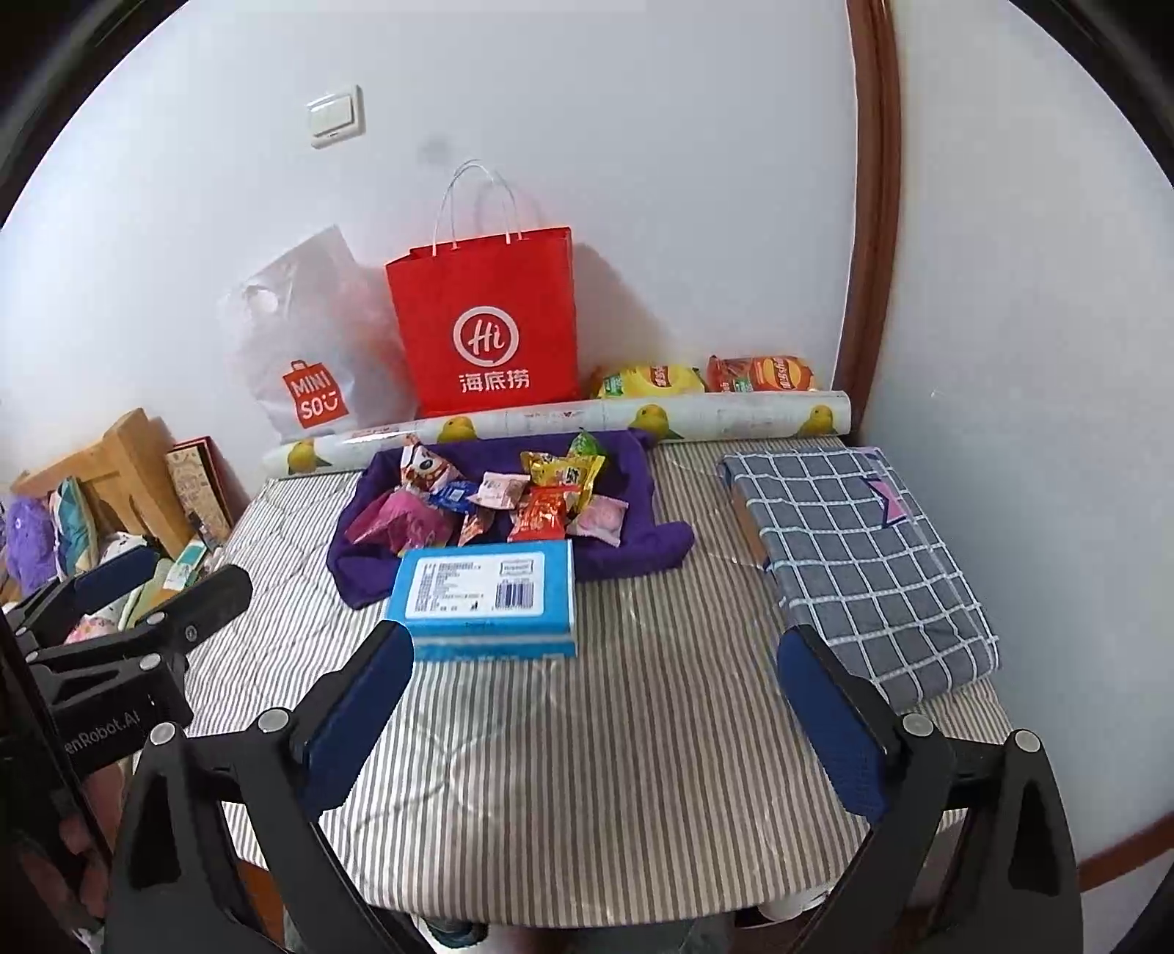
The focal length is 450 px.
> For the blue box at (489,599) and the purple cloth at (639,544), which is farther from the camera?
the purple cloth
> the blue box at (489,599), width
9.8 cm
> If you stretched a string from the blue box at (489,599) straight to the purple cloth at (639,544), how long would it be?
14.8 cm
